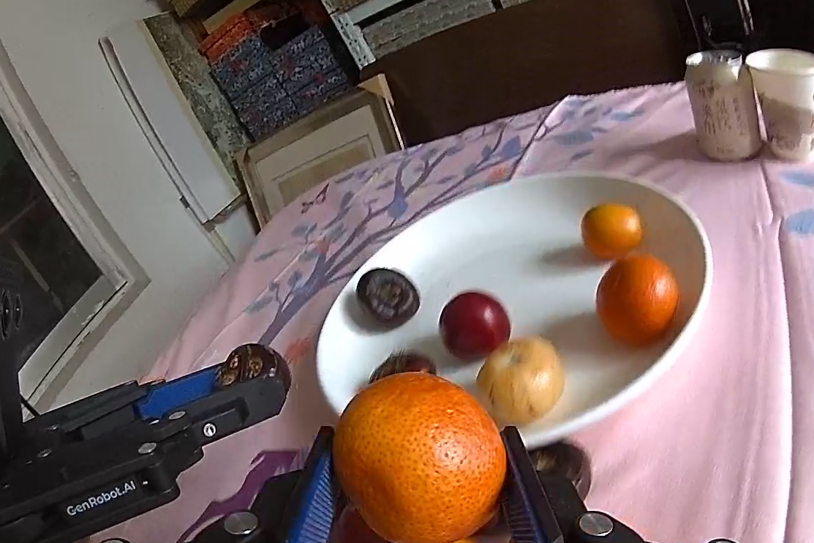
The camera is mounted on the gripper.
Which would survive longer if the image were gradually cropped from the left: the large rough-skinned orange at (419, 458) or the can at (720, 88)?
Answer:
The can
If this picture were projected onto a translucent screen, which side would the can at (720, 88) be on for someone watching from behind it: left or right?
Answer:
Left
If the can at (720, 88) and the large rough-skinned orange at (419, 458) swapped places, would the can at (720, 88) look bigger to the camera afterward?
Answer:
Yes
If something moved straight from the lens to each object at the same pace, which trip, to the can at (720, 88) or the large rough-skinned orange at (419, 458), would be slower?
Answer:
The can
